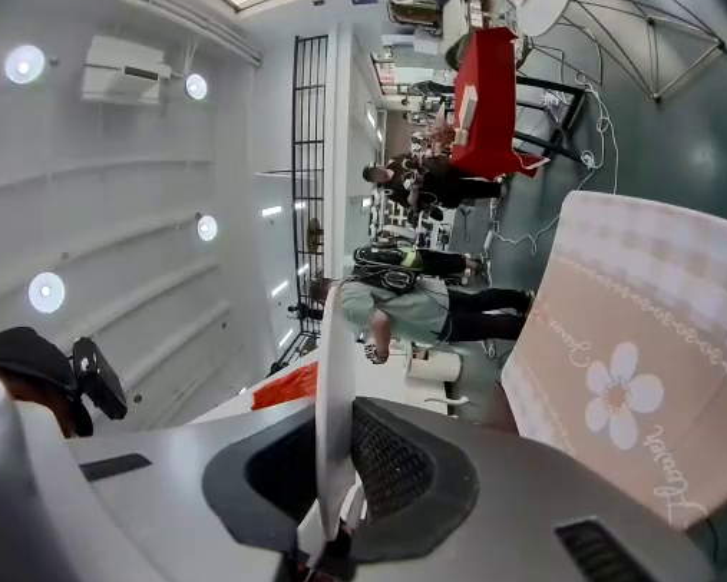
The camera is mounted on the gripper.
**what is distance of pixel (479, 349) to the camera
Options: 11.4 ft | 5.0 ft | 7.5 ft**
7.5 ft

**is pixel (241, 404) more distant from the lens than pixel (230, 123)
Options: No | Yes**
No

**Who's closer to the camera, pixel (159, 392) or pixel (526, 210)?
Options: pixel (526, 210) | pixel (159, 392)**
pixel (526, 210)

**Verify: pixel (505, 343) has smaller depth from the camera than pixel (488, 303).
Options: Yes | No**
No

